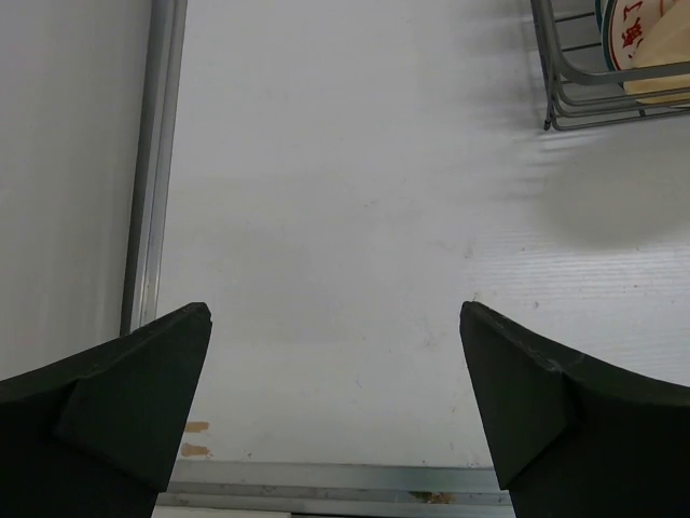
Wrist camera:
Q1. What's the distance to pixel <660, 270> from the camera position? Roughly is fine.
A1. Roughly 30 centimeters from the viewpoint.

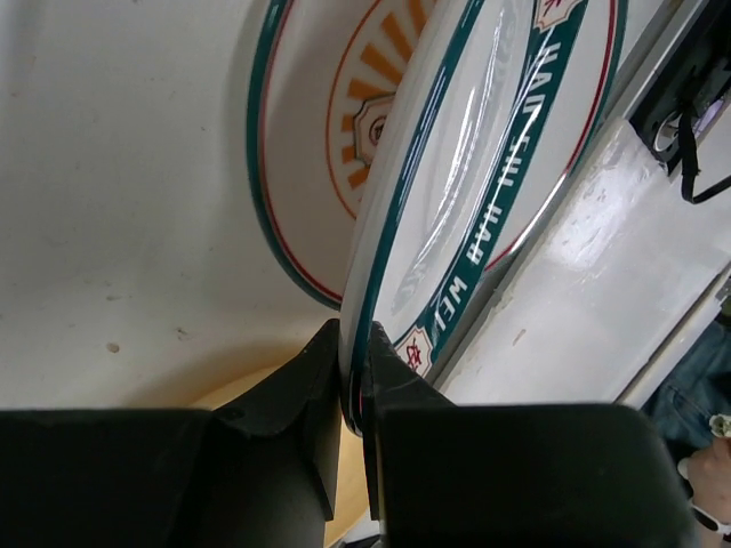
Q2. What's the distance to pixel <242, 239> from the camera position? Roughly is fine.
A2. Roughly 19 centimeters from the viewpoint.

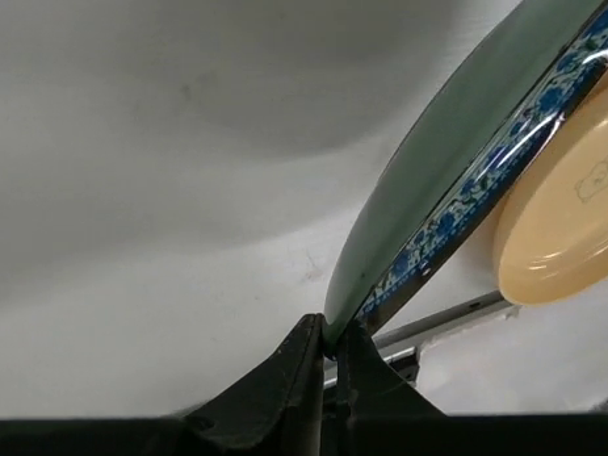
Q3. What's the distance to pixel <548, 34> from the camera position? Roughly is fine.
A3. Roughly 9 centimeters from the viewpoint.

